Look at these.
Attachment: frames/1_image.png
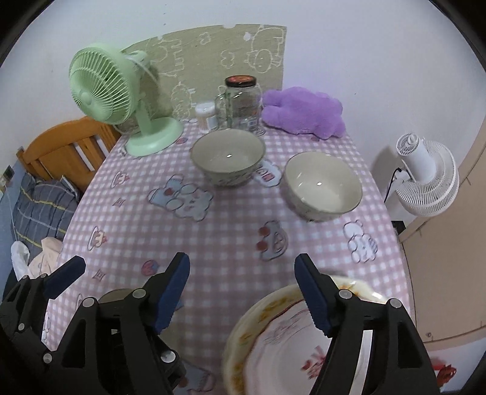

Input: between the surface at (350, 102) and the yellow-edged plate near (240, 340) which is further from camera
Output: surface at (350, 102)
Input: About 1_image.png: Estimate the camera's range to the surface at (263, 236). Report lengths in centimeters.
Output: 29.0
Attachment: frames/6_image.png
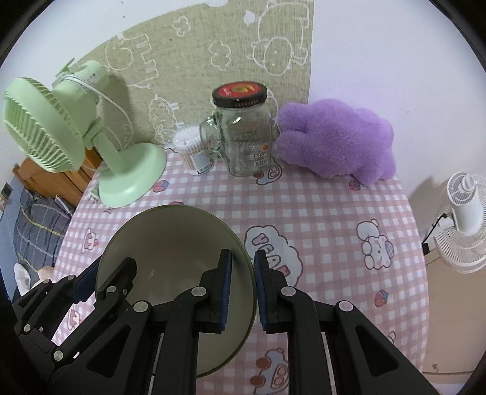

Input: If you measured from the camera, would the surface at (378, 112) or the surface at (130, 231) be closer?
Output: surface at (130, 231)
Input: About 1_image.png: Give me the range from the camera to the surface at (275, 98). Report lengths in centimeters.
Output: 42.2
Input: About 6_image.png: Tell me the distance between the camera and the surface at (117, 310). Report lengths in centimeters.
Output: 8.2
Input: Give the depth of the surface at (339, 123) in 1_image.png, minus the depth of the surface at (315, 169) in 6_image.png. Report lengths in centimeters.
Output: 12.2
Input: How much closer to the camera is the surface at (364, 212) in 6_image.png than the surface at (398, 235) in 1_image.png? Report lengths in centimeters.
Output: 76.3
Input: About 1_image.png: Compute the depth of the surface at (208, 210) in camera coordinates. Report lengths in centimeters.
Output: 31.8
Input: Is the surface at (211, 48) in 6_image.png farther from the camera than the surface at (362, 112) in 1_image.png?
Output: No
